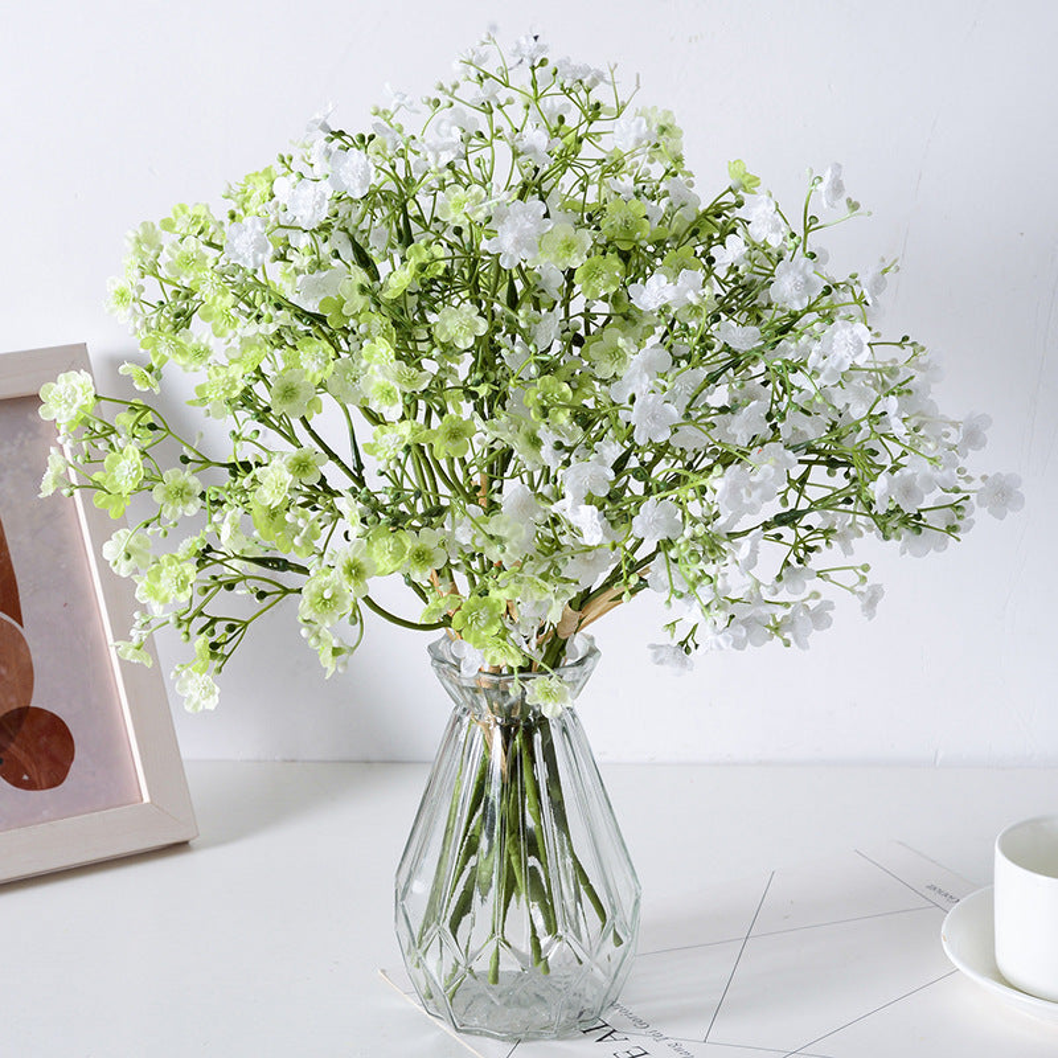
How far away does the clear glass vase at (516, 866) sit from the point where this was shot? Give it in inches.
32.6in
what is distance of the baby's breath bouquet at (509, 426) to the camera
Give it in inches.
28.8in
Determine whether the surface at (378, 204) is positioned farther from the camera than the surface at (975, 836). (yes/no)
no
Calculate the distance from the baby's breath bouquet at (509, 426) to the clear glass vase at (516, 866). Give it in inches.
7.7in
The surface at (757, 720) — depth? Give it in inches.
43.7in
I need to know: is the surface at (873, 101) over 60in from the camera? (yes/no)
no
